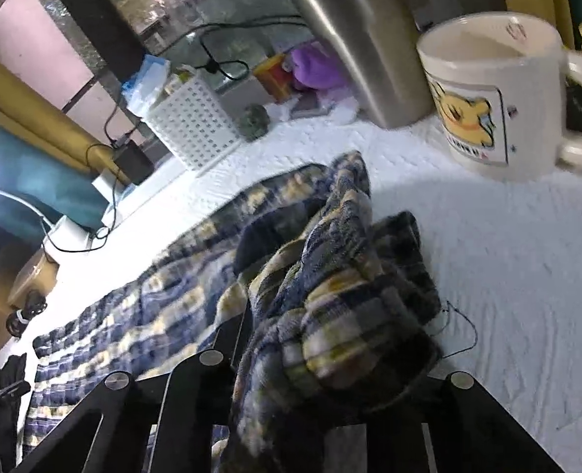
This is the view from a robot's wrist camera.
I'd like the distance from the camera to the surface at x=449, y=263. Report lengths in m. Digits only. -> 0.148
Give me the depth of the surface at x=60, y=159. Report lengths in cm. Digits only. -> 39.3
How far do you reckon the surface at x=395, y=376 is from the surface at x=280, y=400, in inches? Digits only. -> 1.1
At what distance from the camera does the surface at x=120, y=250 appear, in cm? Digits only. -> 38.7
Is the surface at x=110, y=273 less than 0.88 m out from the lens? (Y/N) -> Y
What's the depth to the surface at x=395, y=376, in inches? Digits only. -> 2.5
